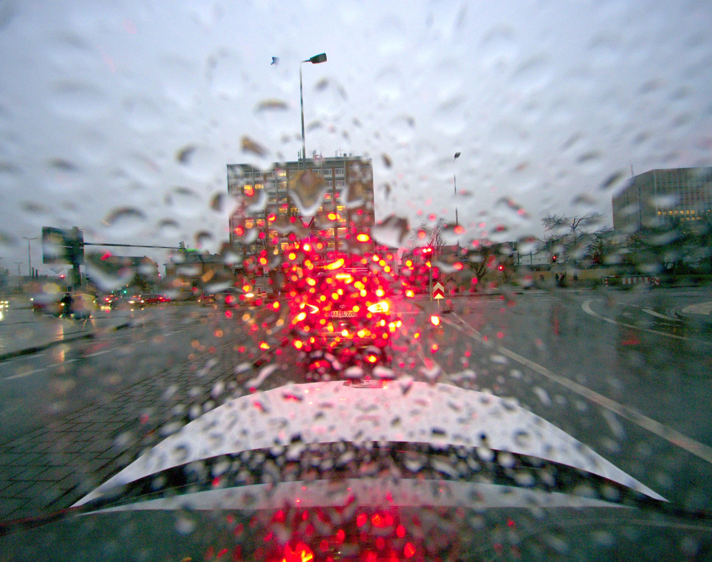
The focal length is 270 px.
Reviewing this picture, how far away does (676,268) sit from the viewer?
5536cm

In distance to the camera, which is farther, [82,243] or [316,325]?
[82,243]

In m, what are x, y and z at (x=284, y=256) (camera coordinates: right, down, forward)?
(-3.63, -1.08, 12.63)

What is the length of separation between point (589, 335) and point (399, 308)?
7.18 metres

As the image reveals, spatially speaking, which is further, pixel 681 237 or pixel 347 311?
pixel 681 237

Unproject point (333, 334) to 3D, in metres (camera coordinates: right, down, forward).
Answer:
(-0.49, 0.95, 4.68)

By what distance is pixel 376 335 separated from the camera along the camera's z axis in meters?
4.80

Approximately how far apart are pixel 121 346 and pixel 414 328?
34.3ft

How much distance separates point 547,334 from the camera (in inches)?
277

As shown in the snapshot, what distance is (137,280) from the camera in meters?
61.0

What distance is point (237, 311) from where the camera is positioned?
27.8 meters

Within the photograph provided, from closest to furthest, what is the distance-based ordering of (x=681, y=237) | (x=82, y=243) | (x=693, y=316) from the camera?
1. (x=693, y=316)
2. (x=82, y=243)
3. (x=681, y=237)

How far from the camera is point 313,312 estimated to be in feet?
15.6

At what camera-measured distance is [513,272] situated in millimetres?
54111

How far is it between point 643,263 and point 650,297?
156 feet

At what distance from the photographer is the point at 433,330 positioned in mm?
12282

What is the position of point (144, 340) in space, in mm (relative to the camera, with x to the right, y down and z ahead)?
(-6641, 1842, 8179)

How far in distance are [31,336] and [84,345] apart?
19.6 ft

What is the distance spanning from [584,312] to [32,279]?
8437 cm

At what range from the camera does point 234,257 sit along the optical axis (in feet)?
257

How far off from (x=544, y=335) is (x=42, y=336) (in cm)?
1779

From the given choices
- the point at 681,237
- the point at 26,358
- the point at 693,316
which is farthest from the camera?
the point at 681,237

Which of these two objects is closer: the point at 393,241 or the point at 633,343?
the point at 633,343
